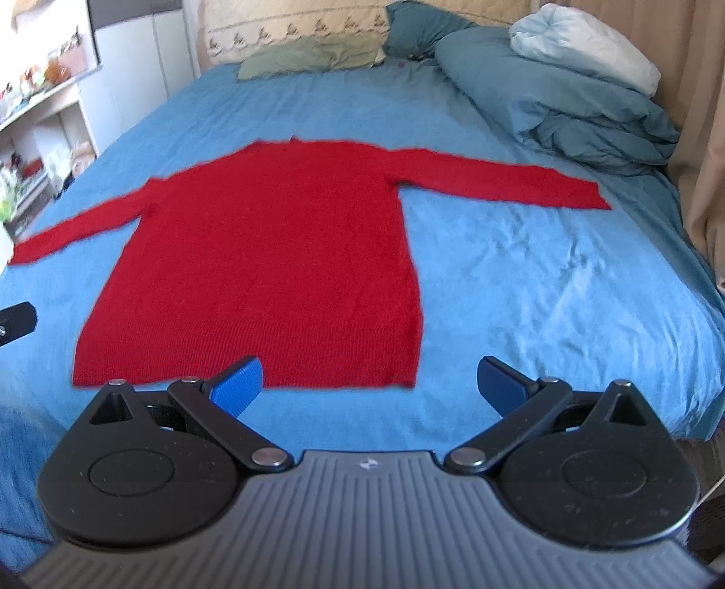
The spot at pixel (375, 325) has a depth from the camera of 24.9 cm.
Straight-line distance, the spot at pixel (362, 28) to the spot at pixel (418, 207): 154.4 cm.
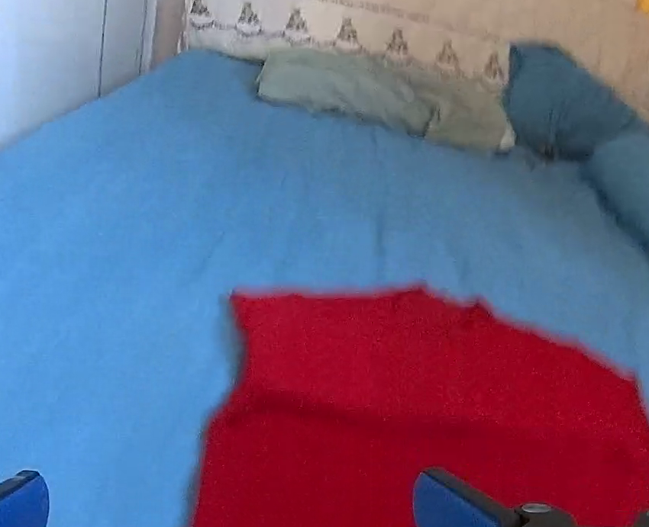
The spot at pixel (579, 503) has a depth from the camera of 39.3 cm.
Straight-line distance, the spot at pixel (544, 255) to the spot at pixel (503, 87): 95.0 cm.
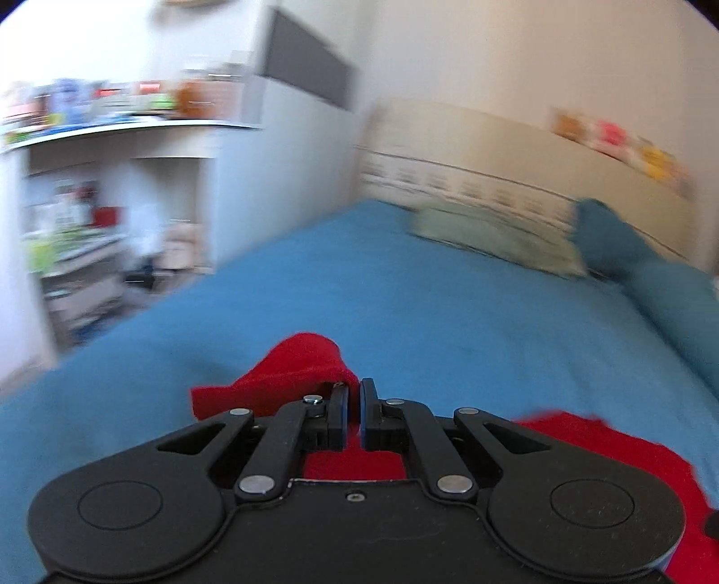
The spot at pixel (559, 383) has a depth from the camera of 44.5 cm.
Straight-line distance, the spot at pixel (314, 205) to the spot at pixel (366, 187): 31.6 cm.
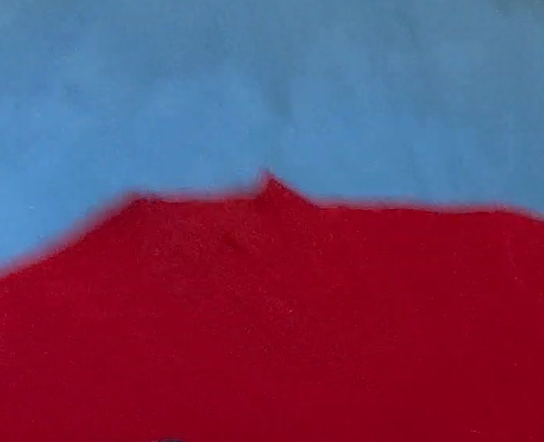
The spot at pixel (337, 121) has a depth from the camera of 37.2 cm.
Straight-line distance, the spot at pixel (450, 102) to the spot at pixel (182, 201): 19.2 cm.
